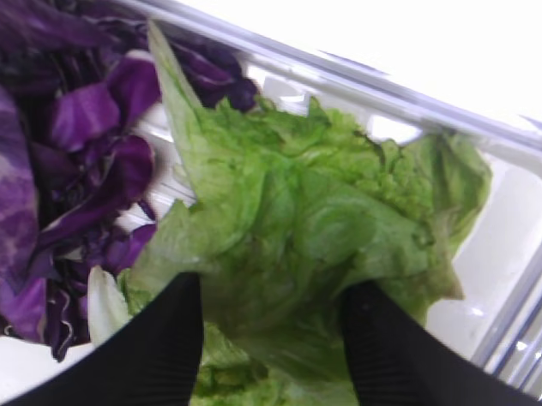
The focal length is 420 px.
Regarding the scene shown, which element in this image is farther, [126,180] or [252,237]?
[126,180]

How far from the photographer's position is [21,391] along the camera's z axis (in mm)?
190

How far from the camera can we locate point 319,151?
0.126 metres

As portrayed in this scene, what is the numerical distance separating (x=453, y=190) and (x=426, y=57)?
1.63 inches

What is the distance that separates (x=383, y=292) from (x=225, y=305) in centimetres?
4.6

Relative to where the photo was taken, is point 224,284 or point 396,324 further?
point 224,284

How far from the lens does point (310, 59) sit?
0.423 feet

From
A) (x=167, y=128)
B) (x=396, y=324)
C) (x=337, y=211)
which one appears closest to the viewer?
(x=396, y=324)

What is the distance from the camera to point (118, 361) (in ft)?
0.249

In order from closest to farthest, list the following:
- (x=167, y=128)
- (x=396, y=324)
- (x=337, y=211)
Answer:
(x=396, y=324), (x=337, y=211), (x=167, y=128)

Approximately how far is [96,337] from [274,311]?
0.225 ft

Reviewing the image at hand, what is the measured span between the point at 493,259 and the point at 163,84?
120 mm

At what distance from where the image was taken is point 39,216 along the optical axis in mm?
131

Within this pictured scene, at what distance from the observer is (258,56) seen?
0.130 meters

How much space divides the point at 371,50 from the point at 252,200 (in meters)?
0.059

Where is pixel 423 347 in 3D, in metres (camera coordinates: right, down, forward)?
(0.029, 0.027, 0.081)

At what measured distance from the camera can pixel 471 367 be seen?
7.5cm

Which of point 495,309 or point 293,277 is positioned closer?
point 293,277

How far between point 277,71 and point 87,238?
87 mm

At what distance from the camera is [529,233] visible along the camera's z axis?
137mm

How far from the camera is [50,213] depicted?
0.135 meters

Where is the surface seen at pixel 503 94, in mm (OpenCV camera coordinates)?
(70, -33, 126)

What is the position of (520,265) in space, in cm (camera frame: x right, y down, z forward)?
(8.3, 2.1, 14.0)
